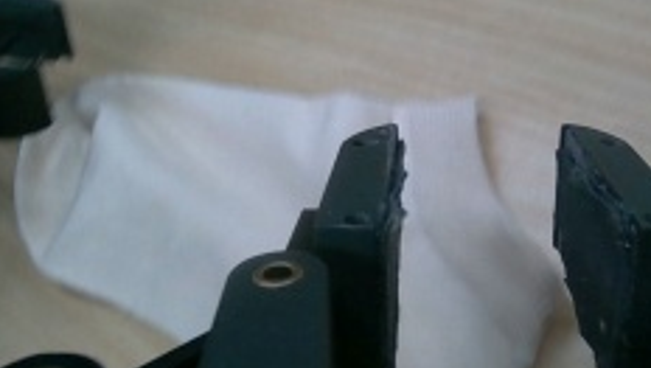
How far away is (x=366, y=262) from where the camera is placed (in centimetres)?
7.1

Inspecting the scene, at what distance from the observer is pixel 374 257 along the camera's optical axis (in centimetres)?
7.1

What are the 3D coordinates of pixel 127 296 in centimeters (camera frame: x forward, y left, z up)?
(18.4, 5.4, -3.1)

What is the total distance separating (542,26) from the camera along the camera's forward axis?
0.515 ft

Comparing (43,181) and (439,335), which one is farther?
(43,181)

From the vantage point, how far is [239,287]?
67mm

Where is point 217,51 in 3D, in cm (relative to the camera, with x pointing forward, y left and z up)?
(22.2, 3.7, 4.7)

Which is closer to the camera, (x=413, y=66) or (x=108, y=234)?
(x=413, y=66)

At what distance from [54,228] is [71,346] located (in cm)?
4.3

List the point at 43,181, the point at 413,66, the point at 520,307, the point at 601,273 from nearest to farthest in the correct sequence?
the point at 601,273
the point at 520,307
the point at 413,66
the point at 43,181

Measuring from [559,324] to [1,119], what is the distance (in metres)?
0.163

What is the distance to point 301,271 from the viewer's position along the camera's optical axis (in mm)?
68

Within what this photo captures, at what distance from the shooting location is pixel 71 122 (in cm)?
23.3

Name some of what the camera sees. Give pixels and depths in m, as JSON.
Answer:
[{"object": "sock", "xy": [245, 198], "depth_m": 0.178}]

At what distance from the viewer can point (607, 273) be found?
7.2 cm

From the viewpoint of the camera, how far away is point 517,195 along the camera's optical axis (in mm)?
140

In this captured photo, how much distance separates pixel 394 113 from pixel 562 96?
46mm

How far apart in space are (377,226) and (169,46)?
18.8 centimetres
